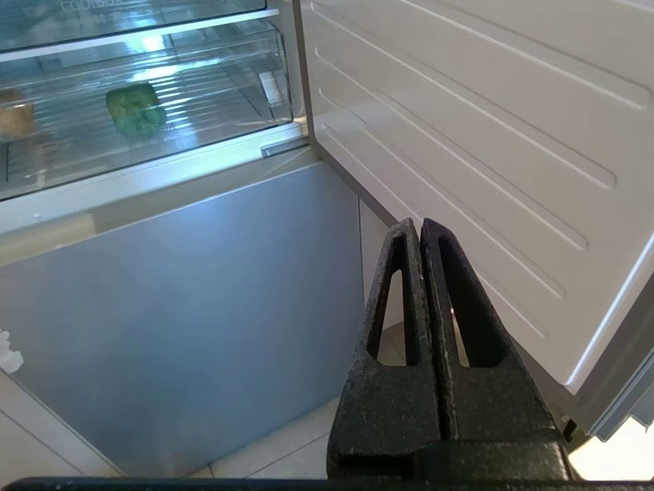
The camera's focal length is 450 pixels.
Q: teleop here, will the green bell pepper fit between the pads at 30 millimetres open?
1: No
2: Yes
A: 1: No
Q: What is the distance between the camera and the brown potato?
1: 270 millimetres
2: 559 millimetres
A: 2: 559 millimetres
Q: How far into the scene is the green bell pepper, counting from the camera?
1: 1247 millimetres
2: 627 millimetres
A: 2: 627 millimetres
